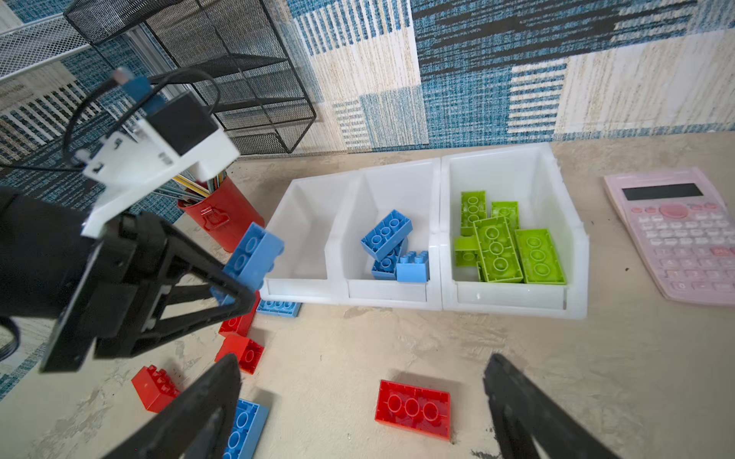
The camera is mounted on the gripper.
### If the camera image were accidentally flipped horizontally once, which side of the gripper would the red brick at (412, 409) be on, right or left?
left

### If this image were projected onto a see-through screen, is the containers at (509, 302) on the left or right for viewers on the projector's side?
right

